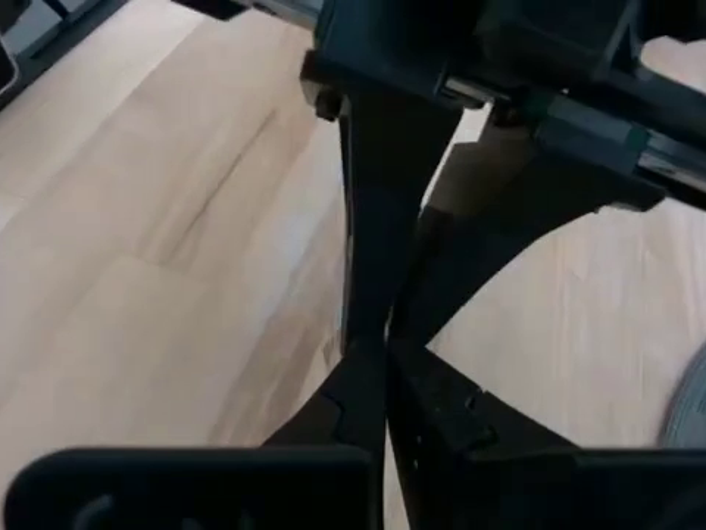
Q: What is the distance between the camera and the spot at pixel (631, 246)?
1) 15.2 cm 2) 25.3 cm
A: 2
Q: Find the depth of the spot at pixel (15, 417).
1) 9.1 cm 2) 15.4 cm
A: 2
Q: Roughly how far is the spot at pixel (643, 415) from the spot at pixel (558, 393) in the actual scene?
1) 3.8 cm 2) 1.3 cm 3) 2.2 cm 4) 0.7 cm
A: 1
